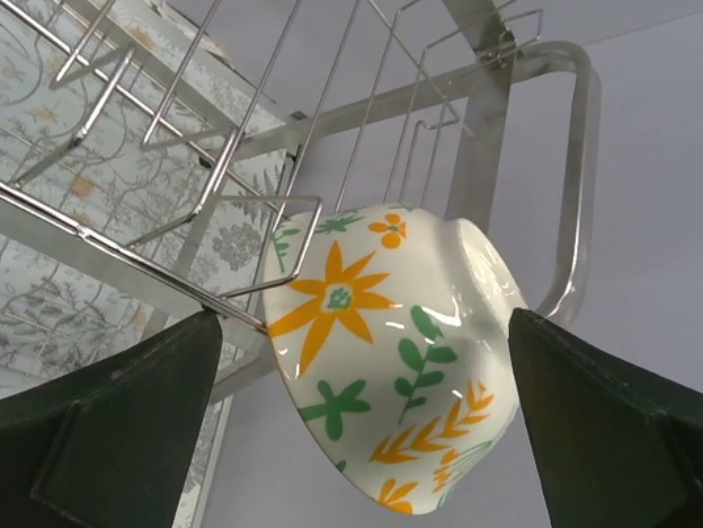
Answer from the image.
direct distance the floral bowl @ column 387, row 357–the spot at pixel column 432, row 499 (millimeters): 57
closer to viewer the floral bowl @ column 387, row 357 vs the spot at pixel column 129, row 237: floral bowl @ column 387, row 357
distance from camera to the spot at pixel column 122, row 501 (millimeters): 93
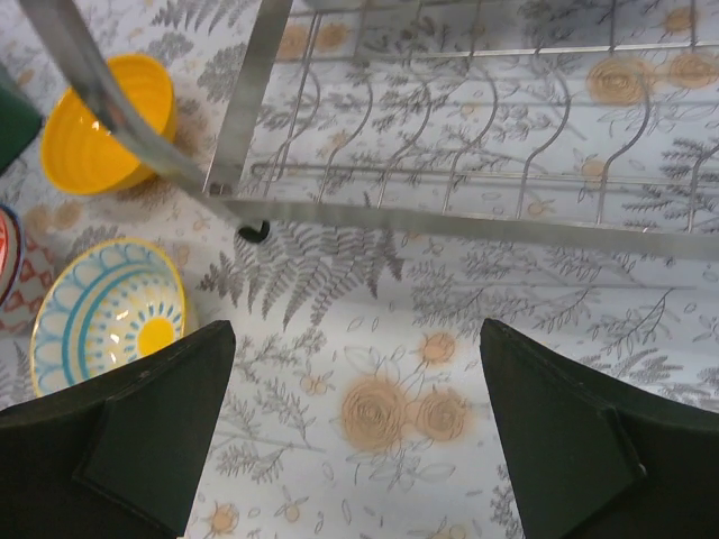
direct distance the yellow-and-blue bowl @ column 107, row 314–the spot at pixel column 274, row 364 (millimeters): 135
closer to viewer the yellow-and-blue bowl @ column 107, row 314 vs the spot at pixel column 49, row 40: spot at pixel column 49, row 40
distance from camera to the spot at pixel column 111, row 489 (millimeters): 77
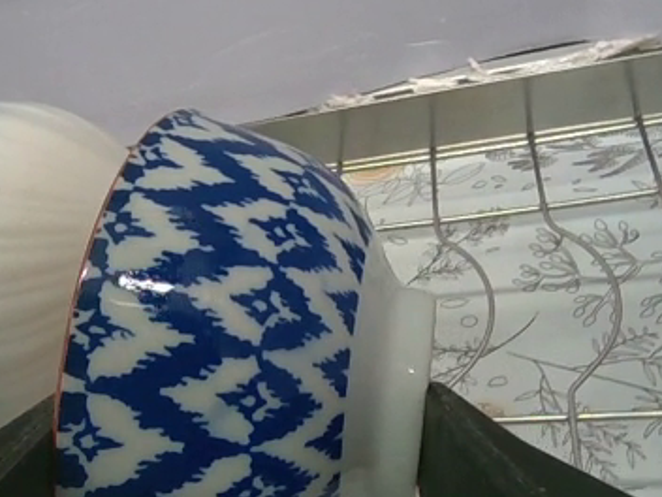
direct distance the spot at pixel column 578, row 405–the blue-patterned bowl @ column 213, row 375 (millimeters): 191
closer to viewer the blue-patterned bowl @ column 213, row 375 vs the spot at pixel column 465, row 191: blue-patterned bowl @ column 213, row 375
distance from camera to the spot at pixel column 536, row 260 (millimeters): 316
